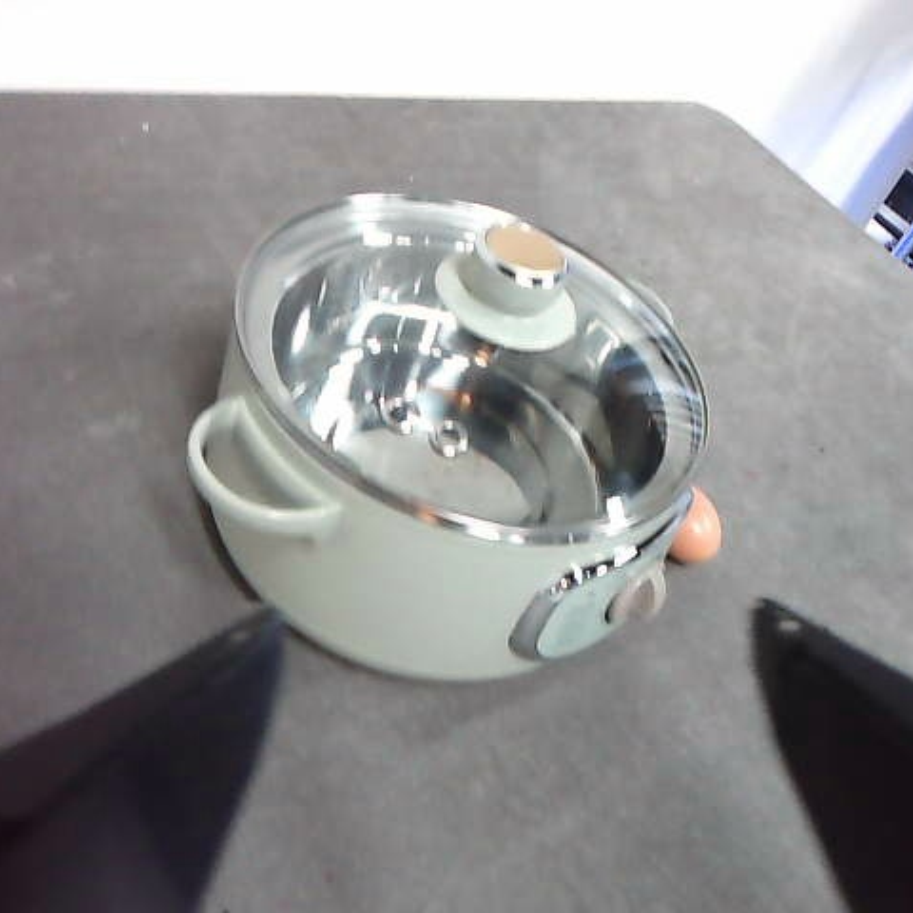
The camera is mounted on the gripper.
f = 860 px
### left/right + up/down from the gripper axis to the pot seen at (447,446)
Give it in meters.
The alignment correction needed for the pot seen at (447,446) in the gripper frame is 0.044 meters left and 0.110 meters down.

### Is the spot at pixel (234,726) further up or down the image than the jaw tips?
In the image, the spot at pixel (234,726) appears further down.

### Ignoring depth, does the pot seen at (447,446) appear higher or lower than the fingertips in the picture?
The pot seen at (447,446) is higher in the picture.

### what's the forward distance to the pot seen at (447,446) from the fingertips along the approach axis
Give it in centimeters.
Still 39.3 centimeters.

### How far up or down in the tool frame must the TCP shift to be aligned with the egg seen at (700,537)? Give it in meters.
In the gripper's own frame, the vertical correction needed to align with the egg seen at (700,537) is 0.166 meters down.

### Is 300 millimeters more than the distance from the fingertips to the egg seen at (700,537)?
No

